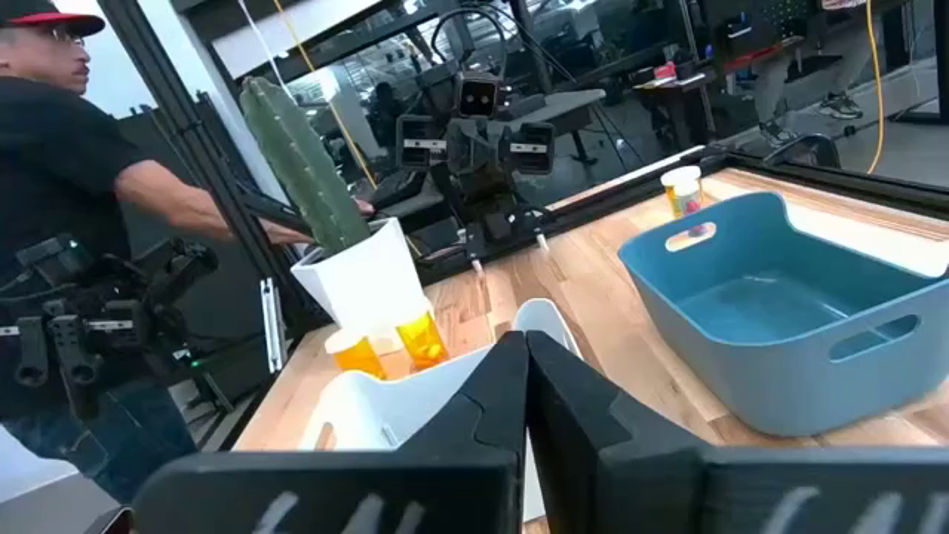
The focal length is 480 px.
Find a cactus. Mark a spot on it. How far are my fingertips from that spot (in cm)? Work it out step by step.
Where the fingertips would meet: pixel (532, 347), depth ≈ 10.9 cm
Cactus: pixel (288, 140), depth ≈ 56.7 cm
Forward = object depth - fingertip depth = 56.7 - 10.9 = 45.8 cm
Right of the fingertips ≈ -24.5 cm
Down from the fingertips ≈ -16.8 cm
Straight-line distance = √(forward² + right² + down²) = √(45.8² + (-24.5)² + (-16.8)²) = 54.6 cm
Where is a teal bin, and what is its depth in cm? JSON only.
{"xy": [786, 321], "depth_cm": 36.8}
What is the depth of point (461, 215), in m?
0.846
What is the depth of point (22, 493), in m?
2.341
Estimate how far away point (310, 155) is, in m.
0.580
